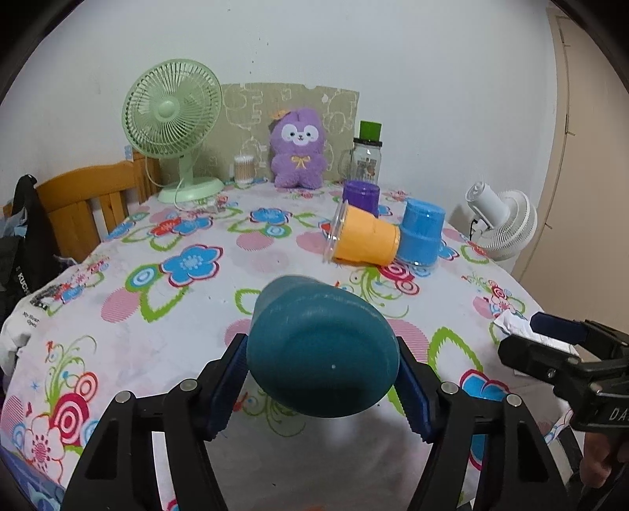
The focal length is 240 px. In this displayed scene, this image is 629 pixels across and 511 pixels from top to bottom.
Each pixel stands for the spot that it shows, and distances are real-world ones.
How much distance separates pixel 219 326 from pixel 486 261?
1.370 ft

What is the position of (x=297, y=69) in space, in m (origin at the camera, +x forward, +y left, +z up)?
(0.472, 0.052, 0.549)

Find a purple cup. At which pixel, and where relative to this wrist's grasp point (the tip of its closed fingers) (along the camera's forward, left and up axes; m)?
(361, 195), offset (0.190, -0.062, 0.144)

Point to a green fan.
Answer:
(173, 122)

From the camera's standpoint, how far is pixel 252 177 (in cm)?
60.0

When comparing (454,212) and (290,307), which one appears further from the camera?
(454,212)

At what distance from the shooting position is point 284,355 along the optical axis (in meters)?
0.079

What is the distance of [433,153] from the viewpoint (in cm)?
67.1

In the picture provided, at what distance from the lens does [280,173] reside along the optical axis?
552 millimetres

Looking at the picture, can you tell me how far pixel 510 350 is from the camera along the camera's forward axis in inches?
3.87

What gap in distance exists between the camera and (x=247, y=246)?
0.319 metres

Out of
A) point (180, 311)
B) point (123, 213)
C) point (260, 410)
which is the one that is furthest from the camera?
point (123, 213)

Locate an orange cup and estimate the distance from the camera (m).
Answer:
(364,240), 0.268 m

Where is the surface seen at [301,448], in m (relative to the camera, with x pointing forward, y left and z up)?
(0.123, 0.010, -0.109)

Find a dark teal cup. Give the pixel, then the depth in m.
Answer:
(320, 350), 0.081 m

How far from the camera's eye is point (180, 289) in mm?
234

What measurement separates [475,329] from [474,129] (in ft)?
2.696

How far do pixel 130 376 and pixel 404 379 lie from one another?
7.79 inches

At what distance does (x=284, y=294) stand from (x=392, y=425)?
126mm

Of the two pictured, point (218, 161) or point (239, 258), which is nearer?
point (239, 258)

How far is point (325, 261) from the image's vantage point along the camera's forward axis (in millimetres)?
301

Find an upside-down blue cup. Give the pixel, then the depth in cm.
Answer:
(421, 234), 27.9 cm
